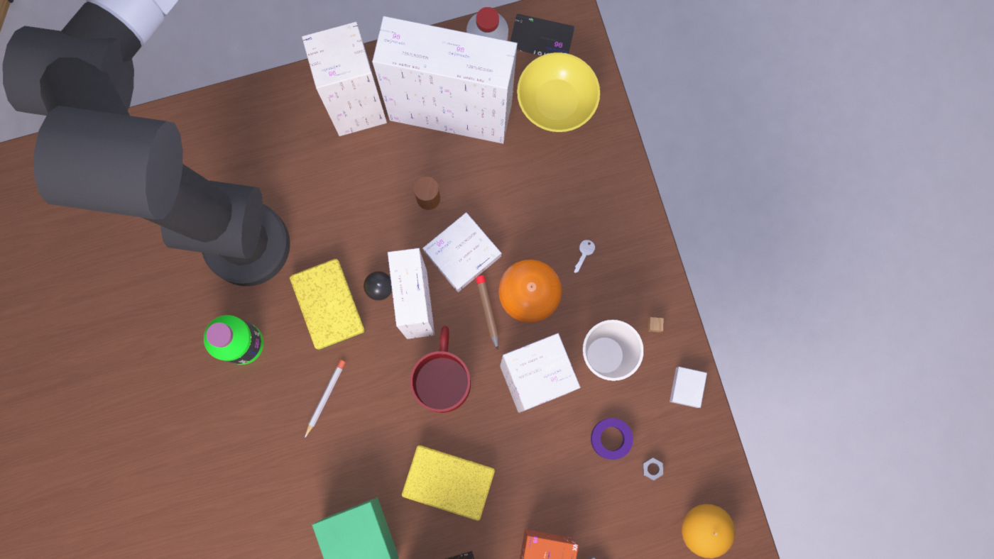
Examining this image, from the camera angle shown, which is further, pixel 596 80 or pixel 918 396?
pixel 918 396

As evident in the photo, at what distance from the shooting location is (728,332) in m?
1.982

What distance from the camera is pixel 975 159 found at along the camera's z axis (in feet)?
6.713

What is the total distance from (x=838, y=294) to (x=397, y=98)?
1.132 m

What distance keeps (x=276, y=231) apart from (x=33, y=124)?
1.008 meters

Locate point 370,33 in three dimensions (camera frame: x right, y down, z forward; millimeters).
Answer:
(-267, -522, 2069)

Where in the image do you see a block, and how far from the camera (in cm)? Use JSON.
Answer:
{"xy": [688, 387], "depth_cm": 130.6}

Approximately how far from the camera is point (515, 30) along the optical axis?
4.600 feet

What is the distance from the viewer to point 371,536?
1.209 m

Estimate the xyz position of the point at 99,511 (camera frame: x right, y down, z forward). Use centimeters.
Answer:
(-52.7, 30.7, 129.1)

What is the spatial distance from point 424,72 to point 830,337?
1.182 meters

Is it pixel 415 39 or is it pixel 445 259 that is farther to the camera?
pixel 445 259

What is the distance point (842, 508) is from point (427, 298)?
1.115 meters

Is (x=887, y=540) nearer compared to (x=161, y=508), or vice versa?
(x=161, y=508)

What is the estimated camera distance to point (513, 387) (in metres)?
1.182

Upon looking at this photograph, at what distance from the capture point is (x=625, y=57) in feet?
6.789

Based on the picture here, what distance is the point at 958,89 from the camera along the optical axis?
2.070m

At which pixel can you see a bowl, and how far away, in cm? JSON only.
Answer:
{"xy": [558, 92], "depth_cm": 138.5}

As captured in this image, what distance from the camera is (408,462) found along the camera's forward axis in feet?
4.287
